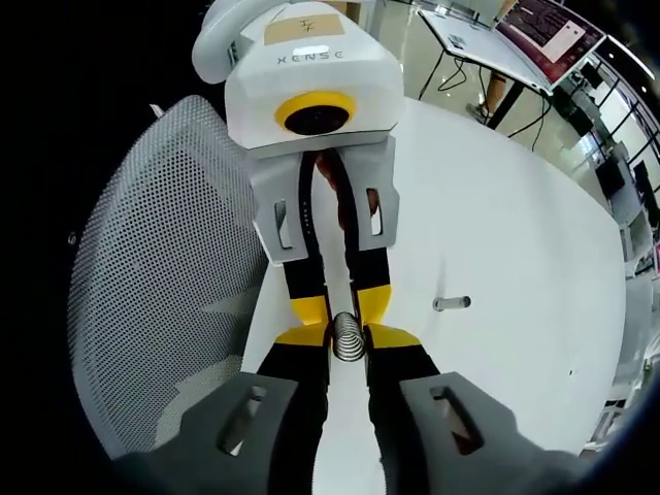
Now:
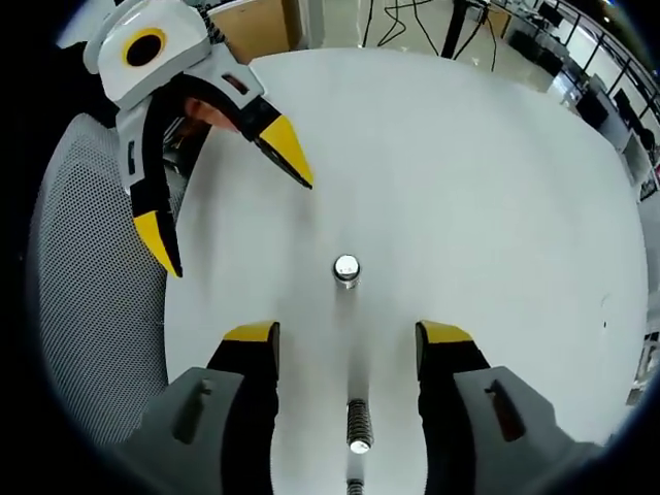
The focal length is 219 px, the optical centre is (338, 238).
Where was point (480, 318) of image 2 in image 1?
[488, 354]
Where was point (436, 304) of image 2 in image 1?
[467, 341]
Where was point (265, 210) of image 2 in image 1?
hidden
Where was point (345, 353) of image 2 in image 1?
hidden
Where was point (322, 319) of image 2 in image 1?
hidden
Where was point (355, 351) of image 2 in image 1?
hidden
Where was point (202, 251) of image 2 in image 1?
hidden
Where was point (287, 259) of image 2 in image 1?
hidden
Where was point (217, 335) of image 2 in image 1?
hidden
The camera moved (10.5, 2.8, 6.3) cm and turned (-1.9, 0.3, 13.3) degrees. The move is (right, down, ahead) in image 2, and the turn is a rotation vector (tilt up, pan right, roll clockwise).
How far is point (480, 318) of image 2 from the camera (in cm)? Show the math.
In image 1: (488, 354)
Lens distortion: too large to triangulate
Depth by eye: about 14.9 cm
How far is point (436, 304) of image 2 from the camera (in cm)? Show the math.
In image 1: (467, 341)
Lens distortion: too large to triangulate
Depth by eye: about 15.6 cm
